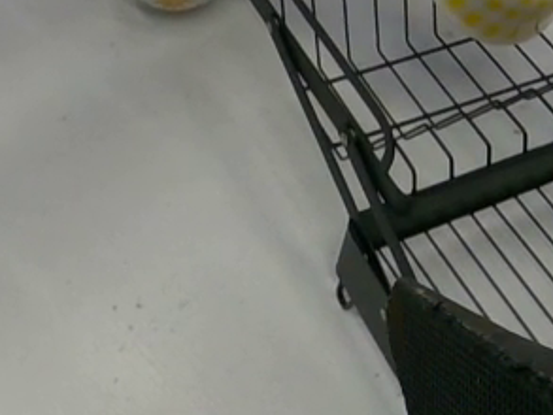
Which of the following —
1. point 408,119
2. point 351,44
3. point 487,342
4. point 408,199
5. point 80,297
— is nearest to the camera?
point 487,342

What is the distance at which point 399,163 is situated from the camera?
553 millimetres

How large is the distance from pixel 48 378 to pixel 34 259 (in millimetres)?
86

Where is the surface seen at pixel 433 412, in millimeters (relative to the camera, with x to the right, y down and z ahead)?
(26, 34, 129)

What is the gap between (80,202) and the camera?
51.4 cm

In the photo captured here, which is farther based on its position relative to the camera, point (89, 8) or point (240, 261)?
point (89, 8)

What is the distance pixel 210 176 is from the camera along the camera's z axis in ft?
1.75

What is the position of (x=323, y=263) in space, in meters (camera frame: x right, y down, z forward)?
(0.030, 0.037, 0.502)

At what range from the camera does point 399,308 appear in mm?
147

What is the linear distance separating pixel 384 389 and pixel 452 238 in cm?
11.8

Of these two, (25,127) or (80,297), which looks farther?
(25,127)

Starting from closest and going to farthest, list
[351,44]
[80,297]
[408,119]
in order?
[80,297]
[408,119]
[351,44]

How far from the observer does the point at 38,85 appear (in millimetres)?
572

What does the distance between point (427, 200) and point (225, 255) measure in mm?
151

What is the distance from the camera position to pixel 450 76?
60.3 centimetres

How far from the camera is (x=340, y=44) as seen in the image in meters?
0.62

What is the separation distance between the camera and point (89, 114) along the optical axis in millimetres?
559

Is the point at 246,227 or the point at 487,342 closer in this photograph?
the point at 487,342

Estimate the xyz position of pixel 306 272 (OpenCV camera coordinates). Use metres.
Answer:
(0.018, 0.043, 0.497)

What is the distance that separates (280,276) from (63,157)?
0.601ft

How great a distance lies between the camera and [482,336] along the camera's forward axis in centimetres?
11.4

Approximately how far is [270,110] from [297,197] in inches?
3.22

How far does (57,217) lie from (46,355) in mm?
102
